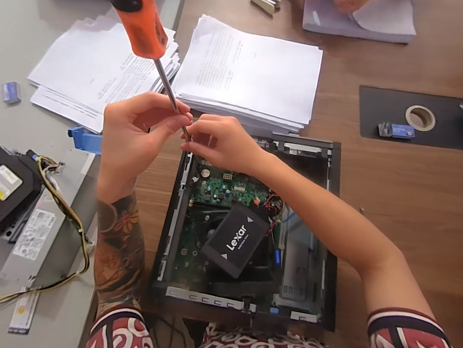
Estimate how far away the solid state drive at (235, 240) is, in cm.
32.9
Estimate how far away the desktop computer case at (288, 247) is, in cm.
38.7
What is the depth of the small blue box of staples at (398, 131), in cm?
48.8
